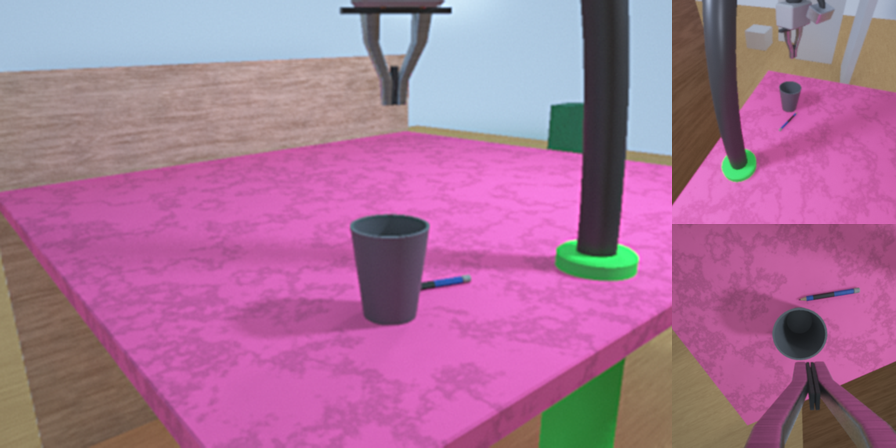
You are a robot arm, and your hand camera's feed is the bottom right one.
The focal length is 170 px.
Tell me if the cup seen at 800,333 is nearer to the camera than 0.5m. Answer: yep
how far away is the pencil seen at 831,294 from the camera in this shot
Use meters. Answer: around 0.293m
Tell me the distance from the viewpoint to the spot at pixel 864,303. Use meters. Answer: around 0.301m
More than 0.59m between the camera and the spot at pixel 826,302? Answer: nope
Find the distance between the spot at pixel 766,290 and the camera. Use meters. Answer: around 0.309m
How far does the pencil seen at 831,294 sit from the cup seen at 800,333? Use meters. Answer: around 0.093m
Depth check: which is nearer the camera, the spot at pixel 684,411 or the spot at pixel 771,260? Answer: the spot at pixel 771,260
